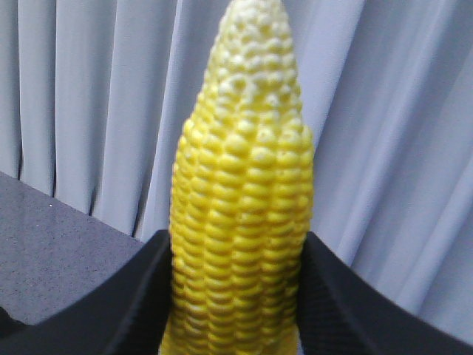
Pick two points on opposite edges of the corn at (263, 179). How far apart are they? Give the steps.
Actual size ≈ 3.8 cm
Edge pixels: (173, 174), (312, 183)
Size in the image = √((312 - 173)² + (183 - 174)²) = 139 px
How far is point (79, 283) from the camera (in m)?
0.697
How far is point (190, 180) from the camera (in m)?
0.097
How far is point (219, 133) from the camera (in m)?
0.093
